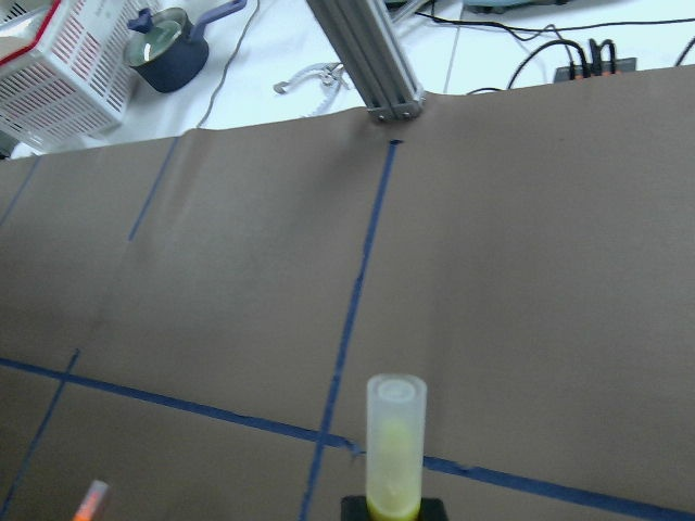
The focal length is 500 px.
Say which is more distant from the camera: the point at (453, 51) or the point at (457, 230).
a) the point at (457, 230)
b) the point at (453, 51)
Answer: b) the point at (453, 51)
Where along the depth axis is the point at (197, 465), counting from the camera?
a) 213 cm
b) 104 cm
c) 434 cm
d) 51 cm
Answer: d) 51 cm
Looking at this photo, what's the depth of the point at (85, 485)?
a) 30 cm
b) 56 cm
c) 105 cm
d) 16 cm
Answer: b) 56 cm
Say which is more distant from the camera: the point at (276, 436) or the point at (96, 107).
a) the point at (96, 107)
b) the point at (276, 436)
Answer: a) the point at (96, 107)
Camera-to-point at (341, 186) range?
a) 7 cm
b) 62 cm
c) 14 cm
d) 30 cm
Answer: b) 62 cm
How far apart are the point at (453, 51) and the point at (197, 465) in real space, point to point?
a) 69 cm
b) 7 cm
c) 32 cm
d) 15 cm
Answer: a) 69 cm
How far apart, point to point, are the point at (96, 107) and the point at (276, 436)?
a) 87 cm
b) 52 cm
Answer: a) 87 cm
